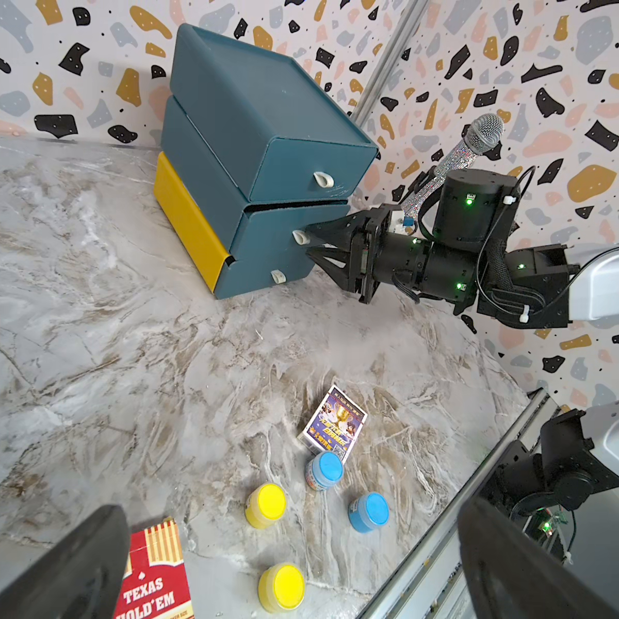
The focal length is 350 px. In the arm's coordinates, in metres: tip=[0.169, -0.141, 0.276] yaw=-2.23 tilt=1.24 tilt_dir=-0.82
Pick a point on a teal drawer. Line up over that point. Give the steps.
Teal drawer: at (278, 134)
Going straight down, the gripper lands at: (155, 605)
Gap right in the image ≈ 0.001 m
Gap up in the image ≈ 0.319 m
Image right, in the arm's axes = (cos(yaw), sin(yaw)) = (cos(-2.23), sin(-2.23)) = (-0.612, -0.790)
Image up, in the arm's axes = (-sin(yaw), cos(yaw)) = (0.790, -0.612)
Move = gap right * image right + gap up * image up = 0.001 * (-0.612, -0.790) + 0.319 * (0.790, -0.612) = (0.251, -0.196) m
New position = tip + move = (0.169, -0.141) + (0.251, -0.196) = (0.420, -0.337) m
Length of the move = sqrt(0.251^2 + (-0.196)^2) = 0.318 m
Lined up before moving (within 0.02 m)? 0.318 >= 0.02, so no
